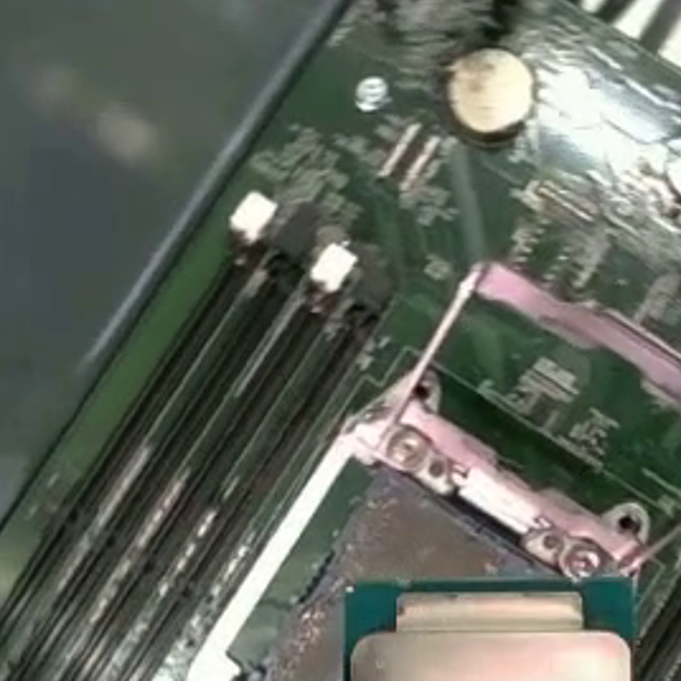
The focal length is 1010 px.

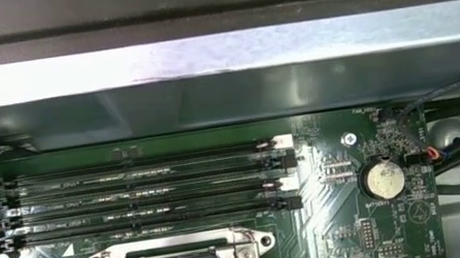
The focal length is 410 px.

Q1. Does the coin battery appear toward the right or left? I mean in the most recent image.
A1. Right

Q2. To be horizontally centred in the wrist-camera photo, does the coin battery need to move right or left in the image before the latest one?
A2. Left

